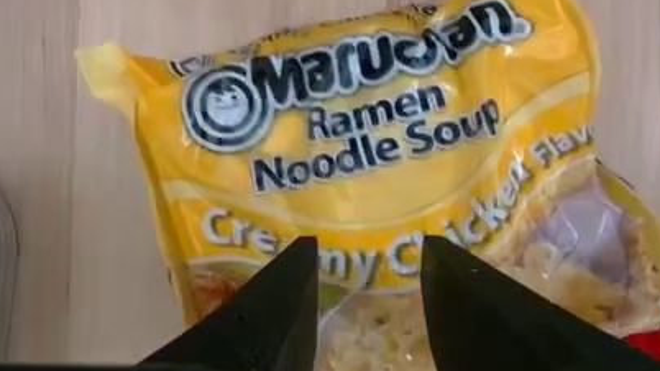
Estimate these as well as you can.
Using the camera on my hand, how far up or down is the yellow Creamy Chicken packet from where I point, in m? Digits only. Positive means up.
+0.004
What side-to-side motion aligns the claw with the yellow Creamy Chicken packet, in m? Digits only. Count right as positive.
+0.009
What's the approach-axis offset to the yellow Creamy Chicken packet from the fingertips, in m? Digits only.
0.025
